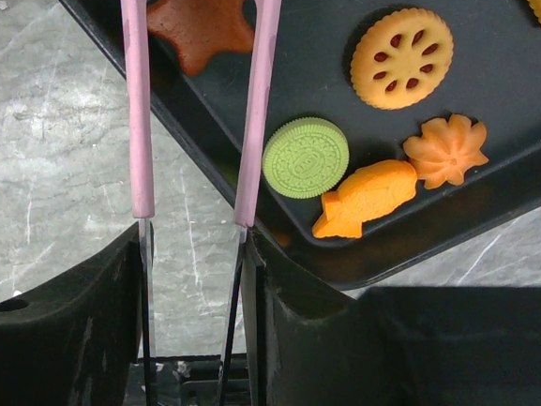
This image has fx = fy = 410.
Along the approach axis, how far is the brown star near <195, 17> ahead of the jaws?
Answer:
roughly 2.9 in
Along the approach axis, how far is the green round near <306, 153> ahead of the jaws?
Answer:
roughly 2.4 in
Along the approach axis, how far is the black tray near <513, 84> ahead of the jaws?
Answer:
roughly 3.3 in
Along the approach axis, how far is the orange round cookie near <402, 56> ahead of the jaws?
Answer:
roughly 3.0 in
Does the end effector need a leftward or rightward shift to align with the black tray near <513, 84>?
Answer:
right
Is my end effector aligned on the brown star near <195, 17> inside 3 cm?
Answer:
no
